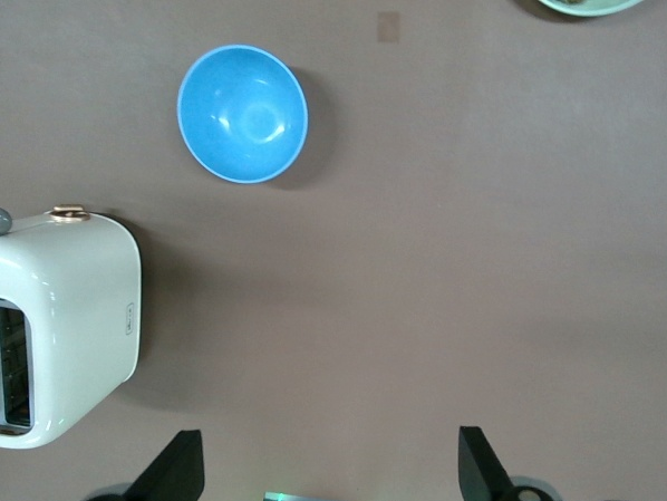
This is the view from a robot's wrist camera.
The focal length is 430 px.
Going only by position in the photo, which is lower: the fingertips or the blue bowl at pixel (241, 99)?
the fingertips
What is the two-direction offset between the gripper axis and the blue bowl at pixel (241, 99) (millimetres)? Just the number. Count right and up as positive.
[-121, 224]
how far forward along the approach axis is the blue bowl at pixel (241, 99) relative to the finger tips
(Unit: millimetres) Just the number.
331
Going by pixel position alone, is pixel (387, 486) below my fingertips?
yes
